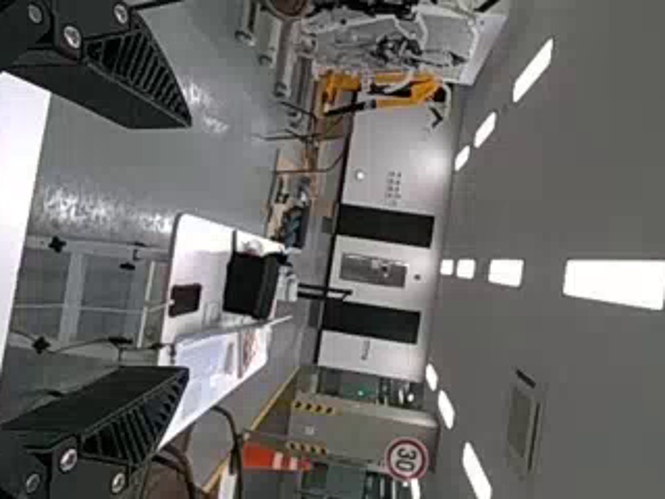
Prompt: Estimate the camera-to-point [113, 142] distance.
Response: 6.6 feet.

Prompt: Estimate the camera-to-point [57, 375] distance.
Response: 6.0 feet.

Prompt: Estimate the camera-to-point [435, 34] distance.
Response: 13.0 feet.

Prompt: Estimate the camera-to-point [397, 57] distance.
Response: 13.1 feet.

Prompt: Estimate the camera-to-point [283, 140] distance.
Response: 15.5 feet.

